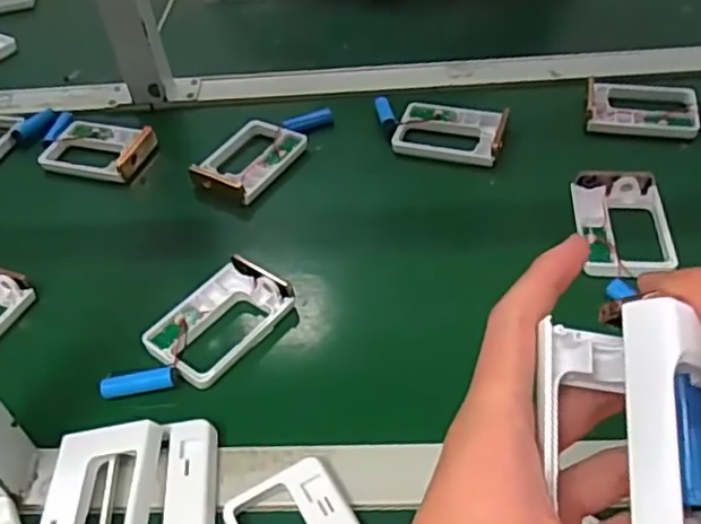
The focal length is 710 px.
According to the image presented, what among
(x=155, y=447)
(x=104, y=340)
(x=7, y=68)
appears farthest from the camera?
(x=7, y=68)

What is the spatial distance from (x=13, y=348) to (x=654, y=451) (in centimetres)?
48.1

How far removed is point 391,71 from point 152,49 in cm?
24.5

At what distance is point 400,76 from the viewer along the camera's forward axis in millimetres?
743

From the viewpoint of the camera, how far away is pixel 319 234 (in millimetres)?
629

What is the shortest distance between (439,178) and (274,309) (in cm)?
21.7

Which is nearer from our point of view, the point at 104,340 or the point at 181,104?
the point at 104,340

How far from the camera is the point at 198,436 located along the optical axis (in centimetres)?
44.0

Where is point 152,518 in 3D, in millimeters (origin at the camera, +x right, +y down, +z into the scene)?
(-113, 146, 402)

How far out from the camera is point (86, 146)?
70.5cm

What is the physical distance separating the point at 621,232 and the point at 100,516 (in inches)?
17.05

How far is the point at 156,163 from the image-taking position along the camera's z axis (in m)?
0.71

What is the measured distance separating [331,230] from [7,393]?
0.943 ft

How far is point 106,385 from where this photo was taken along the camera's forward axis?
18.74 inches

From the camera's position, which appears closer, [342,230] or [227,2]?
[342,230]

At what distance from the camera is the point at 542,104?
68.1 cm

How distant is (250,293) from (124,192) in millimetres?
220

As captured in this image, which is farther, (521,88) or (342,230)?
(521,88)

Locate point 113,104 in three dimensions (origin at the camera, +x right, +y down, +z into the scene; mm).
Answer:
(-254, -169, 758)

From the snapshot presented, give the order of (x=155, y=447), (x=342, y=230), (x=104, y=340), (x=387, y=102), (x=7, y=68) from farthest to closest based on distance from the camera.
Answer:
(x=7, y=68) → (x=387, y=102) → (x=342, y=230) → (x=104, y=340) → (x=155, y=447)

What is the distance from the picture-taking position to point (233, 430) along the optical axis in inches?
19.66

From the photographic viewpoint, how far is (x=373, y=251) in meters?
0.63

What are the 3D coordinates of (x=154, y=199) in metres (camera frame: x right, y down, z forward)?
(-0.191, -0.061, 0.689)
